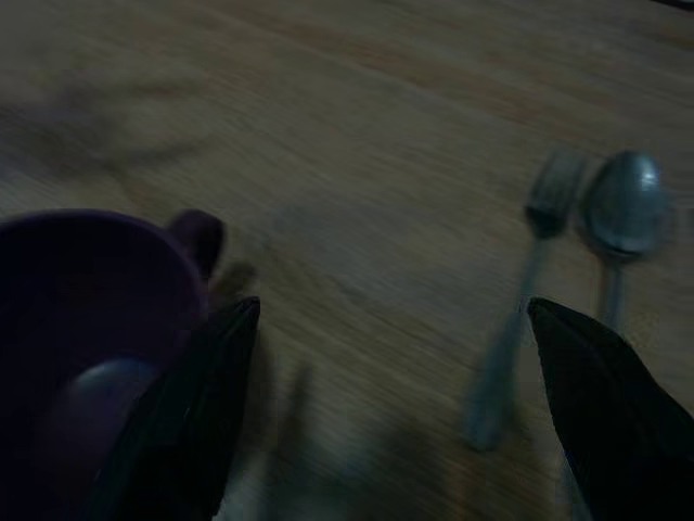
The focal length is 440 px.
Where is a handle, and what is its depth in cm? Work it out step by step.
Location: (198, 230)
Endpoints: (184, 211), (217, 258)
Size in the image = sqrt((217 - 184)^2 + (258 - 211)^2) = 57 px
Real size: about 2.1 cm
Distance = focal length * real size / size in the image = 440 * 2.1 / 57 = 16.2 cm
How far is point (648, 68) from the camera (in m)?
0.313
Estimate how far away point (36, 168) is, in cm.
22.2
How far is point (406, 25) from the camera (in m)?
0.333
